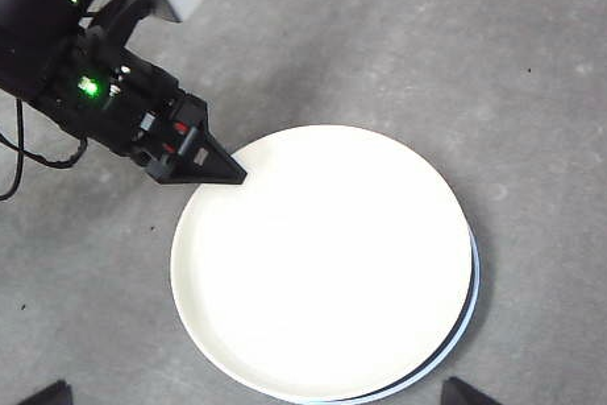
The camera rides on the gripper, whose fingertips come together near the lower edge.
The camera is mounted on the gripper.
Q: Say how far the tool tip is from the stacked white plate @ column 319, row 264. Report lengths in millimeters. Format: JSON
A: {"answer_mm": 315}
